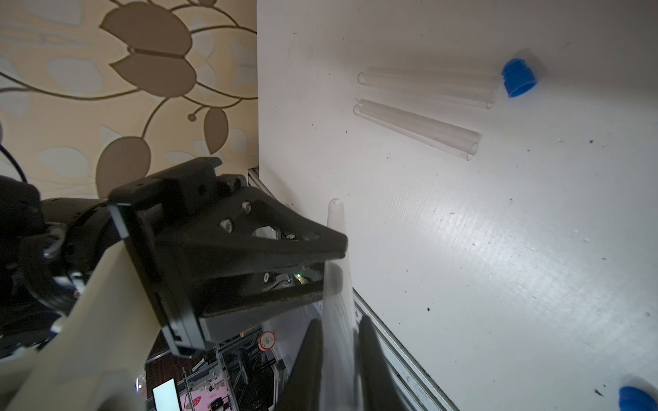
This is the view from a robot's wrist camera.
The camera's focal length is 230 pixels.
How far to the left or right of where the gripper is pointing is the tube @ <458, 140>?
It comes to 10.5 cm to the right.
Estimate the straight-line distance from the gripper tips to the blue stopper @ <517, 73>.
My estimate: 18.8 cm.
In the direction the gripper is pointing, how far off is the tube @ <458, 140>?
Around 13.9 cm forward.
camera image wise should i go up or down to be aiming at the tube @ <458, 140>
The gripper should go up.
